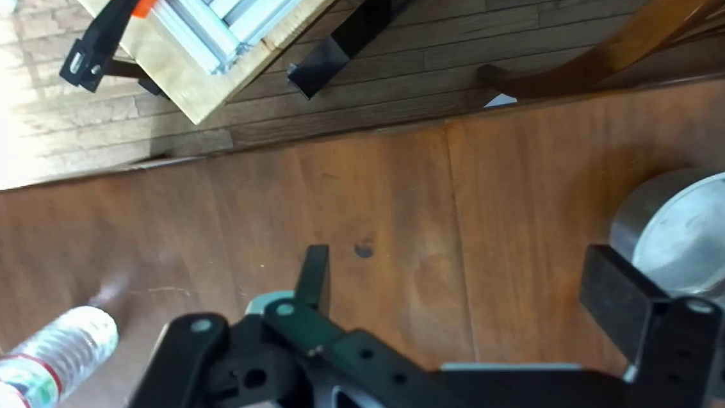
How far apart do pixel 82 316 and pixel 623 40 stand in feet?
1.908

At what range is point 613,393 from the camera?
0.288 ft

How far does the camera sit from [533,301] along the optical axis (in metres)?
0.482

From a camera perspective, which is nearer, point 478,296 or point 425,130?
point 425,130

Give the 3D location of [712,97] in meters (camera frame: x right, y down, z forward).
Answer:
(0.315, -0.096, 0.420)

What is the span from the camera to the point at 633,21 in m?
0.359

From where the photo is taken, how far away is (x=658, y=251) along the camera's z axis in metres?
0.456

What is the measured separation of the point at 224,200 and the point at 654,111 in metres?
0.418

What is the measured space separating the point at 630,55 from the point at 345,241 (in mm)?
304

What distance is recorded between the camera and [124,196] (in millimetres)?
485

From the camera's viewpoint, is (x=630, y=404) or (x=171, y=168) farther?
(x=171, y=168)

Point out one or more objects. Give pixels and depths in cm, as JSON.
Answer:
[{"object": "bottle", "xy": [40, 373], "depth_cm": 41.1}]

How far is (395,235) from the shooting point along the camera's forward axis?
1.556 feet

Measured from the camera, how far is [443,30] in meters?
1.167

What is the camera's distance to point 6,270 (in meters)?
0.517

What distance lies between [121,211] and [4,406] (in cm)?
19.4

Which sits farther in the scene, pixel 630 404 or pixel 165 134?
pixel 165 134

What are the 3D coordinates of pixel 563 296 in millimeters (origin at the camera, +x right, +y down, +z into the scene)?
(206, 95, 478)
